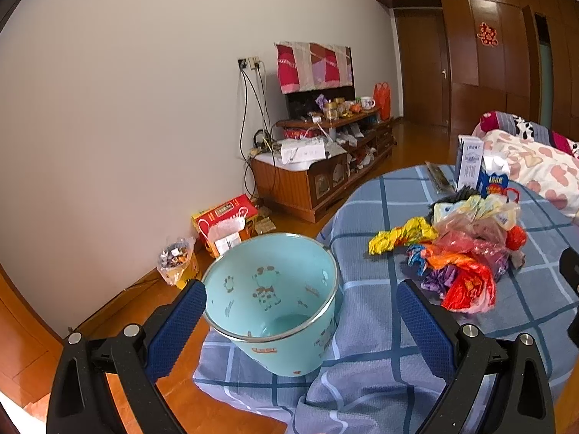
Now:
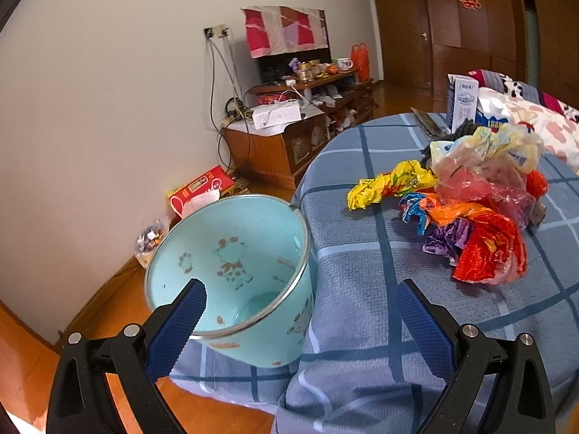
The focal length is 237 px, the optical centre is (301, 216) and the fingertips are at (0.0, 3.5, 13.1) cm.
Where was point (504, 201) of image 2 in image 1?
[483, 254]
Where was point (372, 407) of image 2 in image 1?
[376, 400]
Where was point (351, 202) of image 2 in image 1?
[371, 249]
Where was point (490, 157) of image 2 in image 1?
[478, 218]
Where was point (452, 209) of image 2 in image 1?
[444, 258]
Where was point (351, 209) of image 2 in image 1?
[371, 253]
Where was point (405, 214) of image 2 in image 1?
[410, 260]
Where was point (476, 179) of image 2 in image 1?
[462, 238]
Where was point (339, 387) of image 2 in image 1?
[351, 387]
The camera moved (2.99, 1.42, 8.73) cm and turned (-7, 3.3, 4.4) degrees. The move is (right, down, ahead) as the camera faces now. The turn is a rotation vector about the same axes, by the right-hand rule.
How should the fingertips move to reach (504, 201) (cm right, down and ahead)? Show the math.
In image 1: (483, 254)
Lens distortion: too large to triangulate
Depth ≈ 15.3 cm
Right of the camera ≈ 18.2 cm
Down from the camera ≈ -1.3 cm
From the fingertips = (right, down, depth) − fingertips = (18.2, -1.3, 15.3) − (0.0, 3.5, 13.1) = (18.2, -4.8, 2.2) cm
Is that point where the fingertips would close? no
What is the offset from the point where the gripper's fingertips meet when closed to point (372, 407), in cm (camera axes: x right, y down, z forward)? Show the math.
In image 1: (376, 400)
Lens distortion: too large to triangulate
Depth ≈ 16.6 cm
Right of the camera ≈ 6.9 cm
Down from the camera ≈ 18.6 cm
From the fingertips = (right, down, depth) − fingertips = (6.9, 18.6, 16.6) − (0.0, 3.5, 13.1) = (6.9, 15.1, 3.5) cm
Is that point where the fingertips would close? no
